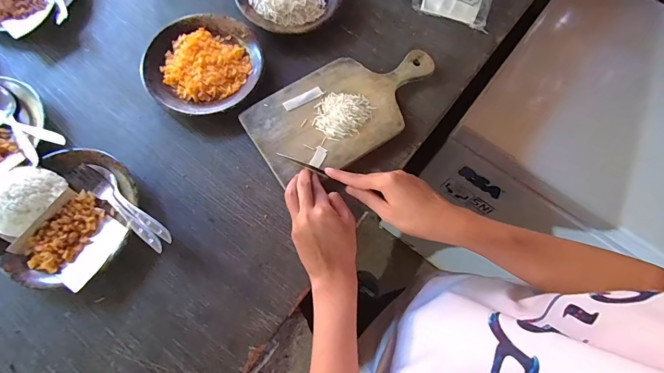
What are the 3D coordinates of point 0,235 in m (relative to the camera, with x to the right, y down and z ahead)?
(-0.433, 0.064, 0.430)

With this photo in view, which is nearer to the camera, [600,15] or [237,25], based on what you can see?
[237,25]

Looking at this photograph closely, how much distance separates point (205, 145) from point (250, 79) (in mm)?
125

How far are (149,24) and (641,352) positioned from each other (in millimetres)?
732

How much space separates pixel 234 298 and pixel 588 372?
367 millimetres

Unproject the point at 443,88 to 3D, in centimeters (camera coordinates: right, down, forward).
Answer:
(18.3, -16.1, 57.6)

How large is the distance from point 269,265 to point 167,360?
0.559 feet

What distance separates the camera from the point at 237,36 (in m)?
0.566

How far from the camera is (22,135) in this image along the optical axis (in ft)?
1.560

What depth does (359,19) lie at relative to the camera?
60.9 cm

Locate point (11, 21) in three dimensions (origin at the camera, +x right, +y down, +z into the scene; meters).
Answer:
(-0.518, -0.268, 0.537)

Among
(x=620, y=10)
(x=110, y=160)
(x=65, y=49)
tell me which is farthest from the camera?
(x=620, y=10)

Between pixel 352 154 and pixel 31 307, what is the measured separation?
0.473 m

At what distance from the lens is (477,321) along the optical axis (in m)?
0.347

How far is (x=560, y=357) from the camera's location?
0.792ft

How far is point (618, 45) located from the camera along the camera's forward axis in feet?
2.858

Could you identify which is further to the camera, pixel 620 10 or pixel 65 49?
pixel 620 10

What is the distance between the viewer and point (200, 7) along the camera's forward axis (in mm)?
609

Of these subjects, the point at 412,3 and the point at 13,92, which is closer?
the point at 13,92

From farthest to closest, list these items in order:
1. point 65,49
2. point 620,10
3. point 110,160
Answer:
point 620,10 > point 65,49 > point 110,160

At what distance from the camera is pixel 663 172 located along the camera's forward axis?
925 mm

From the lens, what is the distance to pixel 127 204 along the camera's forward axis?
1.488 ft

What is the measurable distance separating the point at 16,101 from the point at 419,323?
637 mm
